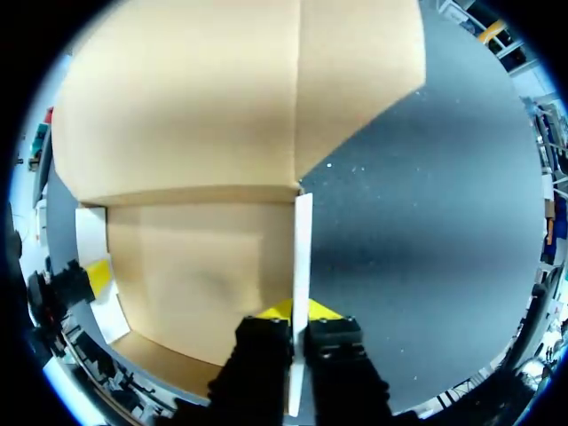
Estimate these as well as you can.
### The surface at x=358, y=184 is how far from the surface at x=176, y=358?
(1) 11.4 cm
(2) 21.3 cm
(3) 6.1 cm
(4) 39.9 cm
2

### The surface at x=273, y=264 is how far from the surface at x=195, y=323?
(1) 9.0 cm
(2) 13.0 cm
1

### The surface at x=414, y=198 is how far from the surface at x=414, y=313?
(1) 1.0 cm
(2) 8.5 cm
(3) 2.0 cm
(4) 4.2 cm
2

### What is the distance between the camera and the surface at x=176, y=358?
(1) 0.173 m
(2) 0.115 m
2

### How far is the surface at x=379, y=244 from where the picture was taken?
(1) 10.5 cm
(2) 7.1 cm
1

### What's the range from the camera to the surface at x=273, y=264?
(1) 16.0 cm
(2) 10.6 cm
2

